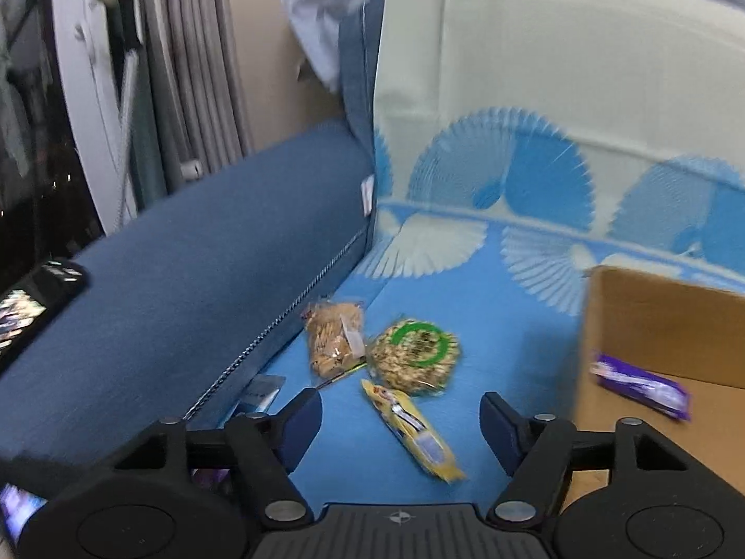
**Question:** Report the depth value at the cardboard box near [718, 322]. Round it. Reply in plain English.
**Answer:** The cardboard box near [718, 322] sits about 26 centimetres away.

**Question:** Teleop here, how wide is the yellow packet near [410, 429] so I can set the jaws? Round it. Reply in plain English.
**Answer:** 3 centimetres, roughly.

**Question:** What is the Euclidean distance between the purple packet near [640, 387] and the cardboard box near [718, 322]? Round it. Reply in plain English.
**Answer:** Estimated: 10 centimetres.

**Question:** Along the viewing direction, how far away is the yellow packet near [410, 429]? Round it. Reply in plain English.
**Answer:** Roughly 31 centimetres from the viewpoint.

